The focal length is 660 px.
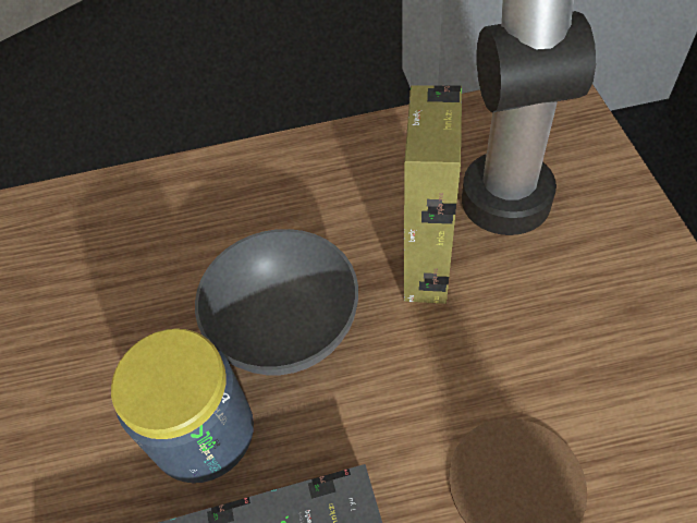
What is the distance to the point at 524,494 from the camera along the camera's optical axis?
20.11 inches

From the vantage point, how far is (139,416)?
45.3 centimetres

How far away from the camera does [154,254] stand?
0.671m

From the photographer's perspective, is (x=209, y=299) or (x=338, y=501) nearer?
(x=338, y=501)

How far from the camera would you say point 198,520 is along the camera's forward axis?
48.3 centimetres

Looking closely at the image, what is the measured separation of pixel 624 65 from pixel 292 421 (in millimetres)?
1672

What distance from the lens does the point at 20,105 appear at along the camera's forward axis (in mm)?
2218

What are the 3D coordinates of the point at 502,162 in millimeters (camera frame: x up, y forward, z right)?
(88, 601, 138)

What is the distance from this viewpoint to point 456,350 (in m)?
0.588

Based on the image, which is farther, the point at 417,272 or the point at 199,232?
the point at 199,232

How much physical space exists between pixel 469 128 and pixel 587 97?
0.138 m

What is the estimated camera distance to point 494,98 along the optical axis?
52.9 centimetres

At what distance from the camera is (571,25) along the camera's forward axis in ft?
1.666

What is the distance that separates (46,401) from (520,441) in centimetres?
41.1

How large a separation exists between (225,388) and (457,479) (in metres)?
0.195

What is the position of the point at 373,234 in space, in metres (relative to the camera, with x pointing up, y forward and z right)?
(0.027, 0.667, 0.024)
